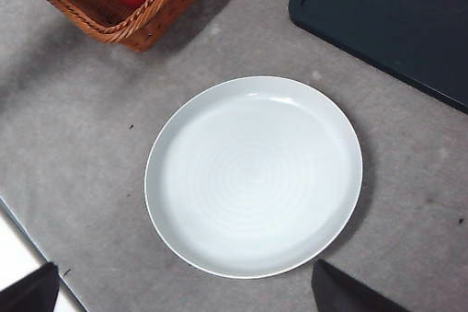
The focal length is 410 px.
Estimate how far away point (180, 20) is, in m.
0.468
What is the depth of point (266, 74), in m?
0.405
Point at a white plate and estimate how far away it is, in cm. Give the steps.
Position in the image: (254, 177)
Edge pixels: (144, 177), (362, 177)
Span in pixels = 362 − 144 = 218 px
Real span ≈ 18.6 cm
Depth = focal length × real span ÷ span in pixels = 410 × 18.6 ÷ 218 = 35.0 cm
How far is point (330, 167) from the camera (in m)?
0.345
